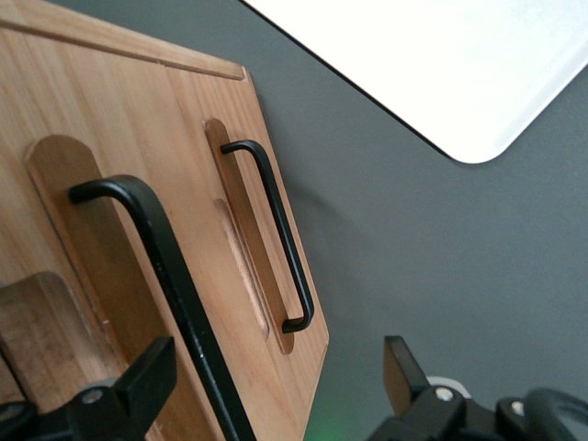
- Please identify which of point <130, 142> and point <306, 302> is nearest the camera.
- Point <130, 142>.
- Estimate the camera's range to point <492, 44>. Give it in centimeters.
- Approx. 31.9 centimeters.
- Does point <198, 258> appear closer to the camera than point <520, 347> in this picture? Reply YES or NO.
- YES.
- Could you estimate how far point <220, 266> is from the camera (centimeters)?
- Approx. 24.0 centimeters.
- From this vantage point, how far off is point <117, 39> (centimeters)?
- Approx. 19.4 centimeters.
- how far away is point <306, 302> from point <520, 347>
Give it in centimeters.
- Approx. 27.6 centimeters.
